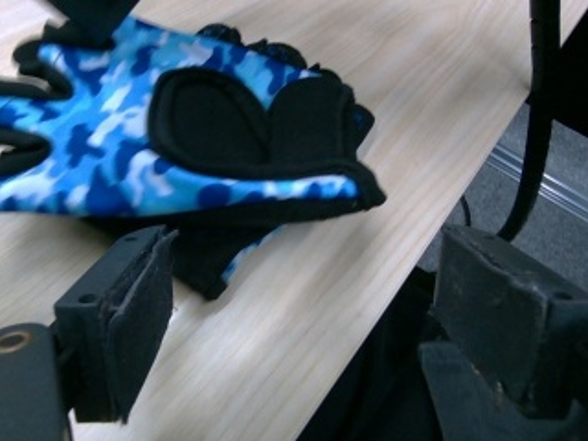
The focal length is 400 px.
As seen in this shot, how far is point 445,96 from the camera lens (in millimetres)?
194

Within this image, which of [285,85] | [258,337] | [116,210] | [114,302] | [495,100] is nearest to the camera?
[114,302]

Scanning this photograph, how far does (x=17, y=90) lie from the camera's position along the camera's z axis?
0.379 feet

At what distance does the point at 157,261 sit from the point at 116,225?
0.049m

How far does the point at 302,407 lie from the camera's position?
11.0 cm

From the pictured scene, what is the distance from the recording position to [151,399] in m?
0.104

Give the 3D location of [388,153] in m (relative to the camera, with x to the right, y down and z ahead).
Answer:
(0.039, -0.028, 0.167)

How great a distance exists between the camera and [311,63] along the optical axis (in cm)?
19.0

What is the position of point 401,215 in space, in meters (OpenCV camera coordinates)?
(0.040, -0.002, 0.151)

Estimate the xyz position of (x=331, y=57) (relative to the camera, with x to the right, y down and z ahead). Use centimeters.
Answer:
(1.8, -7.9, 19.5)

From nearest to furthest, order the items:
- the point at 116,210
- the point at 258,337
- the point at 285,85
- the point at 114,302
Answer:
the point at 114,302 → the point at 116,210 → the point at 258,337 → the point at 285,85

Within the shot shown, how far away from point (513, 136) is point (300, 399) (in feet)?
3.939

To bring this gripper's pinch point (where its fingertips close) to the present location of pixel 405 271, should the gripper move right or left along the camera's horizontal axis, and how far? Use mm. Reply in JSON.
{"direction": "right", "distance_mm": 34}

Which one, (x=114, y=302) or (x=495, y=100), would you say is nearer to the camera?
(x=114, y=302)

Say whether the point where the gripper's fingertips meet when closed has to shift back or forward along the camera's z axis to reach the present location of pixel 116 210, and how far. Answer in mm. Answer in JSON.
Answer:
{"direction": "back", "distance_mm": 17}

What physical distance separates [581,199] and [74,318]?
1253 mm

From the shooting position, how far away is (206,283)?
0.113 meters

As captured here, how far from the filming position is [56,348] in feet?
0.197

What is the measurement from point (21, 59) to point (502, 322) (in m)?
0.155

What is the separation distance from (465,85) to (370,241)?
0.111 metres

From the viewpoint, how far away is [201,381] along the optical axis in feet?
0.356

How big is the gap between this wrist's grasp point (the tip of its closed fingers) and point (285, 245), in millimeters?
23

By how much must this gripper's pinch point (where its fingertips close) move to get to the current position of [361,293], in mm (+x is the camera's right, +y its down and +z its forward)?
(18, 16, 18)

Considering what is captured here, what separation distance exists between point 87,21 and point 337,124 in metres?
0.086

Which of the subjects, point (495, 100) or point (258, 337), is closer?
point (258, 337)

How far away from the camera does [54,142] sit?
0.352ft

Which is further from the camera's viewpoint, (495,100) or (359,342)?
(495,100)
